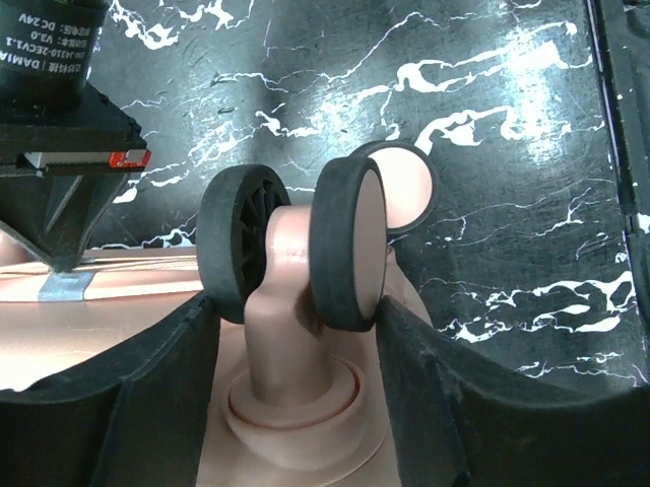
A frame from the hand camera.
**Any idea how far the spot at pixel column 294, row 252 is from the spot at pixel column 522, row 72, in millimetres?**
around 217 mm

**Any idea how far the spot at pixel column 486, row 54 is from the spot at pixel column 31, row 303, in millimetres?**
around 300 mm

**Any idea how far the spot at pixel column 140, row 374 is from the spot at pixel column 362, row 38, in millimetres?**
around 267 mm

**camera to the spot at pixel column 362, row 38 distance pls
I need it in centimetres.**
around 28.6 cm

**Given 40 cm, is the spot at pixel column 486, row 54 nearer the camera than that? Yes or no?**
yes

